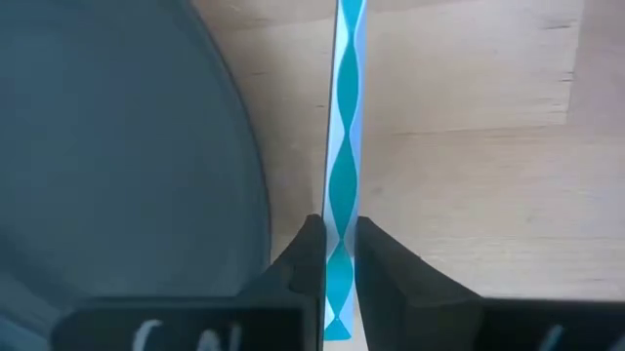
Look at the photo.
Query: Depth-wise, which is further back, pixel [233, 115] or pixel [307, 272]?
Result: pixel [233, 115]
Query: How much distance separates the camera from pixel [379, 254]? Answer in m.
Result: ~0.074 m
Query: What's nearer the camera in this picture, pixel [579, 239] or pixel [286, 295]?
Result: pixel [286, 295]
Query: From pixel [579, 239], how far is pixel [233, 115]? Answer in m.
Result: ~0.158 m
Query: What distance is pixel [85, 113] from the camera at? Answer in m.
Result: ~0.148 m
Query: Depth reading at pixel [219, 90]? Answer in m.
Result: ~0.135 m
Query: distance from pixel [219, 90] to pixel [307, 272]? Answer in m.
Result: ~0.098 m
